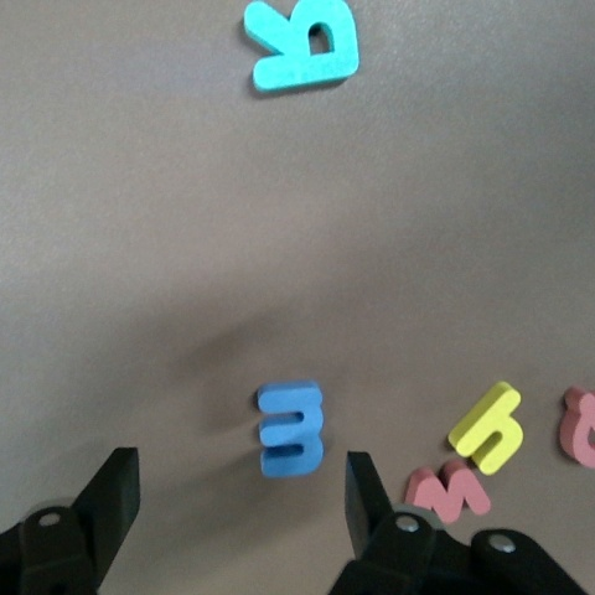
Input: How much space is there between your fingertips and the pink-red letter at x=588, y=414?
a) 144 mm
b) 226 mm
Output: a)
Input: how much do we translate the arm in the plane perpendicular to the gripper's axis to target the teal foam B-like letter at x=294, y=67
a) right: 18 mm, up: 137 mm
b) right: 18 mm, down: 137 mm
Output: a)
Input: Estimate how far from the lens the teal foam B-like letter at x=294, y=67 is.
a) 94 mm
b) 152 mm
Output: b)
